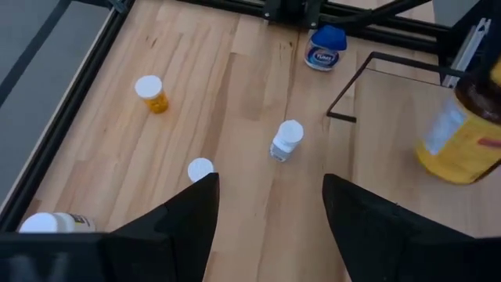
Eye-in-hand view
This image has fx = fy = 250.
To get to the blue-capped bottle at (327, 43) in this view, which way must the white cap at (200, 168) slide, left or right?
right
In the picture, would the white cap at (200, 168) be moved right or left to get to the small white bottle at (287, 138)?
right
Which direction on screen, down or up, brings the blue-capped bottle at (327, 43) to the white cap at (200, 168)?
down
